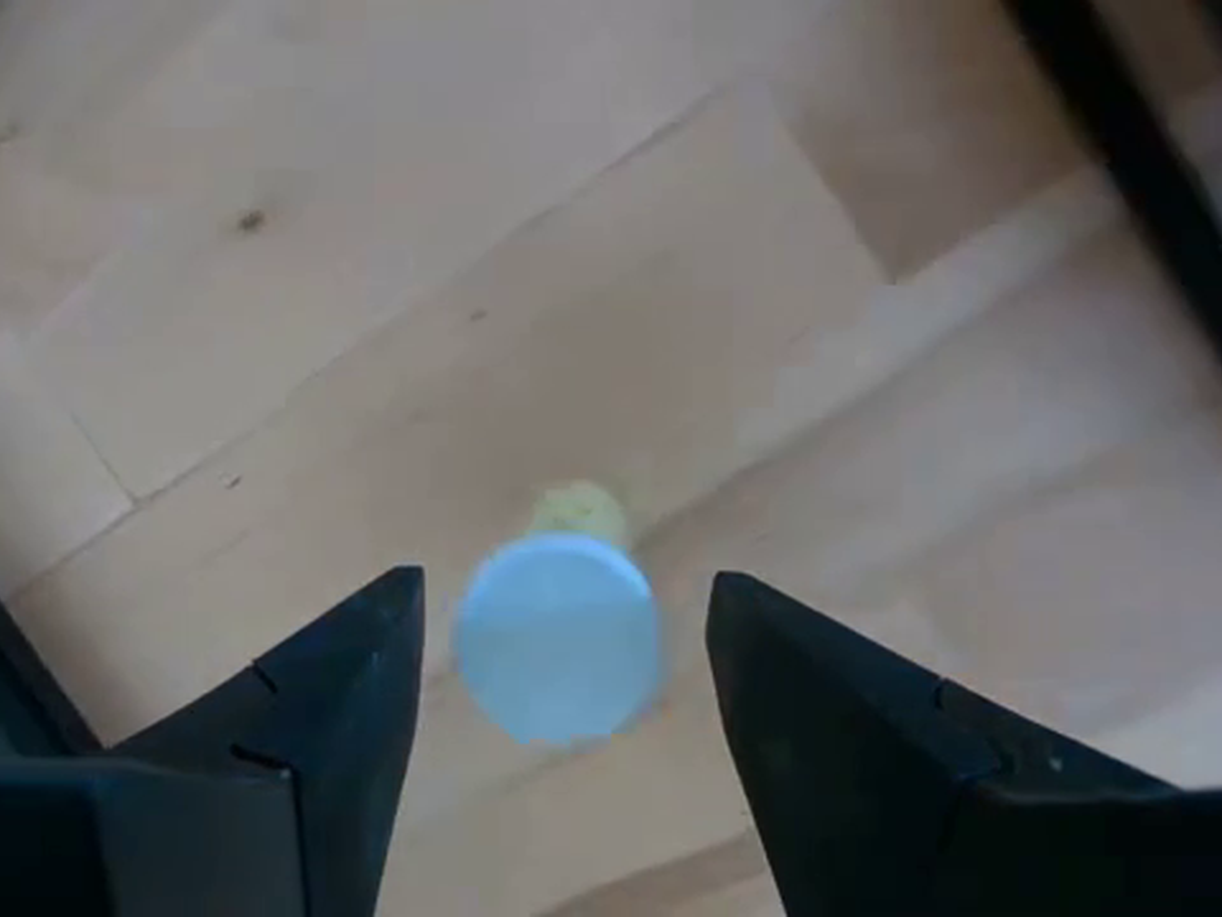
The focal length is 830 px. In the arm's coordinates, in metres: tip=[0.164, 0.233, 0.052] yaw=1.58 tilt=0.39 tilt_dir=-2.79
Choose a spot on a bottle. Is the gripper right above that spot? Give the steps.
Bottle: at (556, 635)
Spot straight below the gripper: (572, 608)
Gap right in the image ≈ -0.001 m
Gap up in the image ≈ -0.002 m
Image right, in the arm's axes = (cos(yaw), sin(yaw)) = (cos(1.58), sin(1.58)) = (-0.009, 1.000)
Image up, in the arm's axes = (-sin(yaw), cos(yaw)) = (-1.000, -0.009)
Move = gap right × image right + gap up × image up = -0.001 × (-0.009, 1.000) + (-0.002) × (-1.000, -0.009) = (0.002, -0.001) m
New position = tip + move = (0.164, 0.233) + (0.002, -0.001) = (0.166, 0.232) m
Length of the move = √(0.002² + (-0.001)²) = 0.002 m
Lined up (within 0.02 m)? 0.002 < 0.02, so yes
